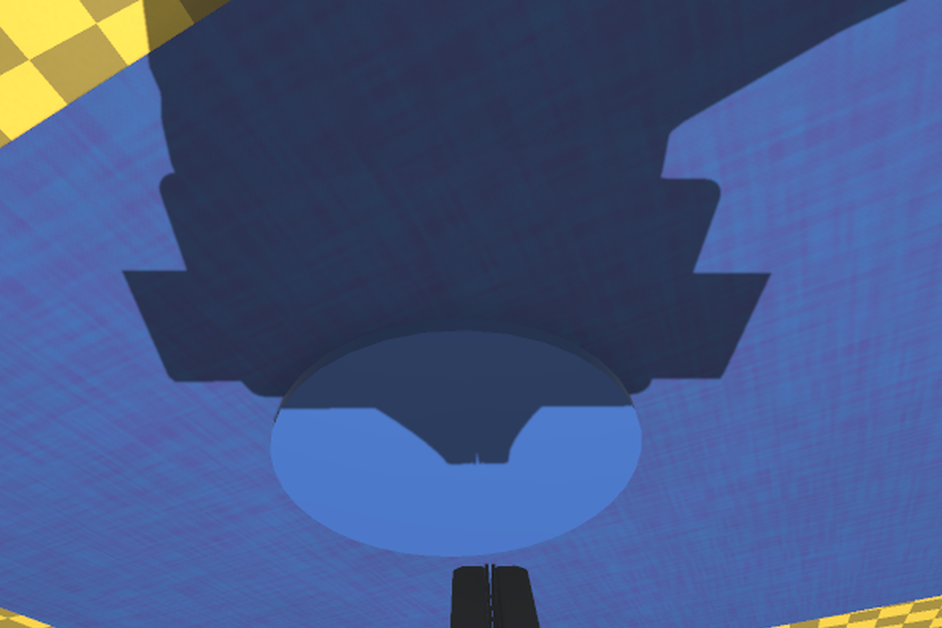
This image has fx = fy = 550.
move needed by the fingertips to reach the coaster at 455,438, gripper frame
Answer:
0.7 centimetres to the left, 1.5 centimetres up and 3.1 centimetres forward
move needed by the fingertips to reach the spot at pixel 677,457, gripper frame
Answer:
5.5 centimetres to the right, 0.2 centimetres up and 4.1 centimetres forward
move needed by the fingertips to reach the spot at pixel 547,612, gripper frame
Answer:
2.9 centimetres to the right, 9.7 centimetres down and 7.5 centimetres forward
